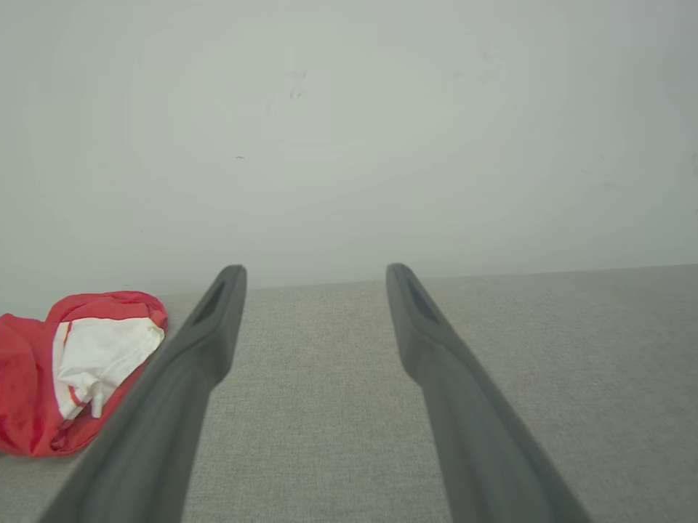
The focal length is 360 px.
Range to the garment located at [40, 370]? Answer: Approximately 29.1 centimetres.
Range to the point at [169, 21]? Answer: Approximately 51.3 centimetres.
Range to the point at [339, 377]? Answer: Approximately 31.8 centimetres.
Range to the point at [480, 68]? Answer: Approximately 56.3 centimetres.
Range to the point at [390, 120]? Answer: Approximately 58.8 centimetres.
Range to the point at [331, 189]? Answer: Approximately 62.9 centimetres.
